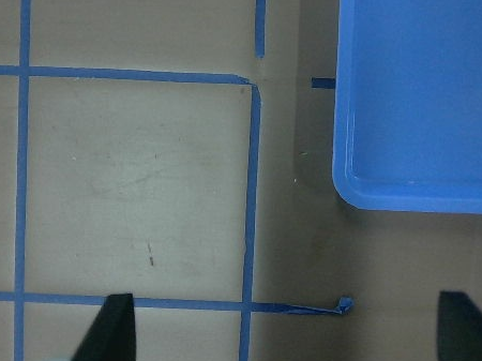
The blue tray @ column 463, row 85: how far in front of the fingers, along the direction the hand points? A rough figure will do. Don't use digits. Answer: Three hundred fifty-eight millimetres
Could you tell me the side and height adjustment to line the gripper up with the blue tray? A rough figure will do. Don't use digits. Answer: Right by two hundred eight millimetres / up by fifty-six millimetres
